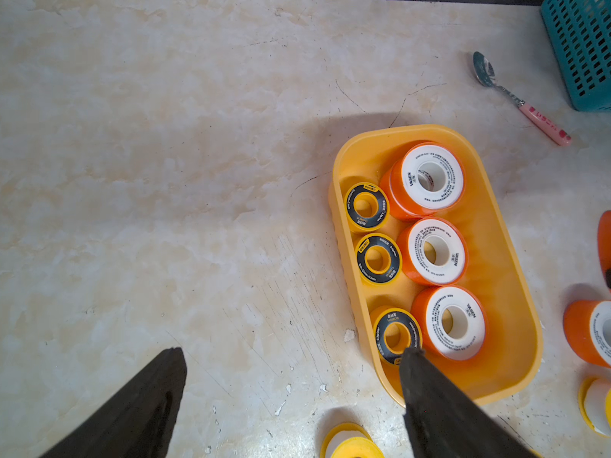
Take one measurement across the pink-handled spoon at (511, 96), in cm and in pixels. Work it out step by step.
Physical span ~ 16.6 cm
Opposite edges: (473, 60), (564, 146)
Span in pixels = sqrt((564 - 473)**2 + (146 - 60)**2) = 125 px
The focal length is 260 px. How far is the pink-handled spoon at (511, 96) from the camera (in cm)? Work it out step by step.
Depth = focal length * physical span / span in pixels = 260 * 16.6 / 125 = 34.5 cm
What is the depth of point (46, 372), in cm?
24.0
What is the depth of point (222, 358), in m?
0.257
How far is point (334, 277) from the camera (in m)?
0.285
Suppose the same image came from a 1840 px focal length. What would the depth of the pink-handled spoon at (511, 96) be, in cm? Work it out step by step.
Depth = focal length * physical span / span in pixels = 1840 * 16.6 / 125 = 244.4 cm
